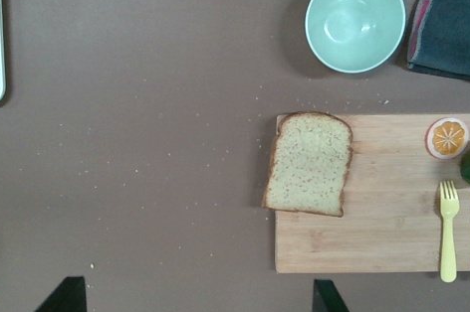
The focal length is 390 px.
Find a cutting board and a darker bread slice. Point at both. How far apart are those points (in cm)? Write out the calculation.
Cutting board: pixel (386, 232), depth ≈ 56.1 cm
Darker bread slice: pixel (311, 156), depth ≈ 51.9 cm
Offset across the image ≈ 16.4 cm
Depth offset = 56.1 − 51.9 = 4.2 cm
Straight-line distance = √(offset across the image² + depth offset²) = √(16.4² + 4.2²) = 16.9 cm
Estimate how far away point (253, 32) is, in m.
0.517
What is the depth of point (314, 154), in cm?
51.8
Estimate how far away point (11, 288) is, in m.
0.612
